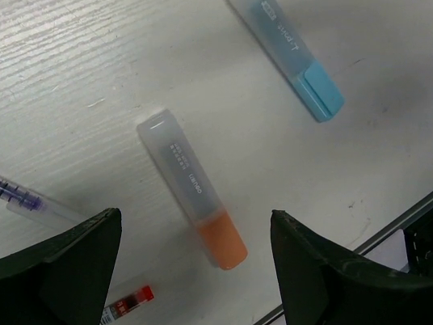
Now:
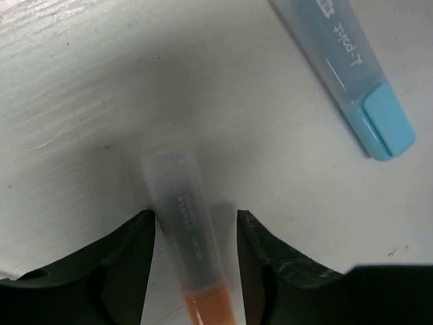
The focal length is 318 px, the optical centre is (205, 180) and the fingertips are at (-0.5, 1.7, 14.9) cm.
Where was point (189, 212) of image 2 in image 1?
[181, 156]
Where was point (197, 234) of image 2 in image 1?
[192, 172]
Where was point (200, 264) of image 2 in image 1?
[201, 196]
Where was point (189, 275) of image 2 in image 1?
[193, 206]
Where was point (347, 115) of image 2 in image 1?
[295, 86]
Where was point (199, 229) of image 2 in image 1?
[193, 168]
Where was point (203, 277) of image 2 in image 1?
[206, 206]
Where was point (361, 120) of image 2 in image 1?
[305, 90]
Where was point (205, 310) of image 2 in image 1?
[213, 236]
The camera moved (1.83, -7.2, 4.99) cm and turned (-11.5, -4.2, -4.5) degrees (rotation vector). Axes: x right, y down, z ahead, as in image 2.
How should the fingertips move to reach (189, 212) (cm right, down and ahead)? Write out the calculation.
Match in image 1: (181, 156)
Lens distortion: small
With the camera's turn undone = (181, 156) rotated by (11.5, 4.2, 4.5) degrees = (209, 89)
Parallax in y = 89 − 212 = -123 px
Pixels from centre = 89 − 180 = -91 px
Depth = (focal length × move down − pixels from centre × move ahead) ÷ parallax = (318 × (-7.2) − (-91) × 4.99) ÷ (-123) = (-2289.6 − (-454.09)) ÷ (-123) = -1835.51 ÷ (-123) = 14.9 cm
Right of the camera = (x − centre x) × depth ÷ focal length = (189 − 205) × 14.9 ÷ 318 = -0.7 cm
Down from the camera = (y − centre y) × depth ÷ focal length = (212 − 180) × 14.9 ÷ 318 = 1.5 cm
Offset = (right, down, depth) − fingertips = (-0.7, 1.5, 14.9) − (-0.5, 1.7, 14.9) = (-0.2, -0.2, 0.0) cm
Between the fingers? yes
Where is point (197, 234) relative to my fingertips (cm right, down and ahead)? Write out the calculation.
Match in image 1: (192, 172)
Lens distortion: small
With the camera's turn undone = (192, 172) rotated by (11.5, 4.2, 4.5) degrees = (219, 107)
Parallax in y = 107 − 234 = -127 px
Pixels from centre = 107 − 180 = -73 px
Depth = (focal length × move down − pixels from centre × move ahead) ÷ parallax = (318 × (-7.2) − (-73) × 4.99) ÷ (-127) = (-2289.6 − (-364.27)) ÷ (-127) = -1925.33 ÷ (-127) = 15.2 cm
Right of the camera = (x − centre x) × depth ÷ focal length = (197 − 205) × 15.2 ÷ 318 = -0.4 cm
Down from the camera = (y − centre y) × depth ÷ focal length = (234 − 180) × 15.2 ÷ 318 = 2.6 cm
Offset = (right, down, depth) − fingertips = (-0.4, 2.6, 15.2) − (-0.5, 1.7, 14.9) = (0.1, 0.9, 0.3) cm
Between the fingers? yes
